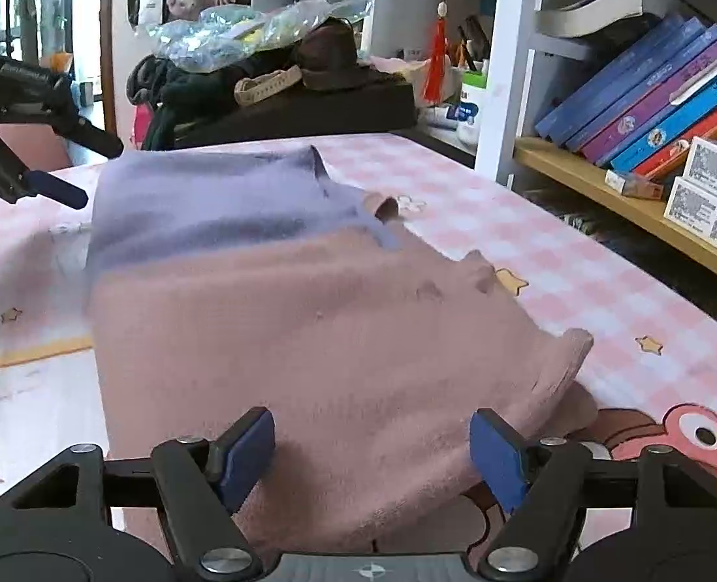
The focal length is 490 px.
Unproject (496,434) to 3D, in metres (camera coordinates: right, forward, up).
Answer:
(0.034, 0.113, -0.035)

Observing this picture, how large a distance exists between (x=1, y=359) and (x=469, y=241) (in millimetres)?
337

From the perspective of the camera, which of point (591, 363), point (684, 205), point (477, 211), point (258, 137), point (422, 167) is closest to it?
point (591, 363)

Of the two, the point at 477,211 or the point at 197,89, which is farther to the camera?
the point at 197,89

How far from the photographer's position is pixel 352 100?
25.33 inches

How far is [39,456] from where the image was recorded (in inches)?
6.70

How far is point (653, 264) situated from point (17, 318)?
19.85 inches

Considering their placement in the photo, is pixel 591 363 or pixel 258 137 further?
pixel 258 137

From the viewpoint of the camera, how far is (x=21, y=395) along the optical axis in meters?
0.198

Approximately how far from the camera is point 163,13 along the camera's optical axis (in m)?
2.094

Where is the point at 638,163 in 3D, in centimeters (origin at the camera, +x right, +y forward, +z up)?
(28.6, 43.1, 13.3)

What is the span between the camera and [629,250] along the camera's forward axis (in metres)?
0.420

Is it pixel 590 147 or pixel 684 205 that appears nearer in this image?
pixel 684 205

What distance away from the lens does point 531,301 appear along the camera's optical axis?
309 millimetres

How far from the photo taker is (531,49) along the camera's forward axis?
17.72 inches

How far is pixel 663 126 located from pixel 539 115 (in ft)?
0.560

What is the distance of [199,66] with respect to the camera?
0.599 m

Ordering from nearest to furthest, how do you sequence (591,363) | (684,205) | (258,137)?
(591,363)
(684,205)
(258,137)

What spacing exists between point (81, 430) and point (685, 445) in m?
0.291

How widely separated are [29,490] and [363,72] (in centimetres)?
68.6

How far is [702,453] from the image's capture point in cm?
19.4

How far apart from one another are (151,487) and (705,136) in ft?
1.533

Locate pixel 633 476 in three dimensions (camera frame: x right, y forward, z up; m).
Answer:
(0.051, 0.076, -0.034)
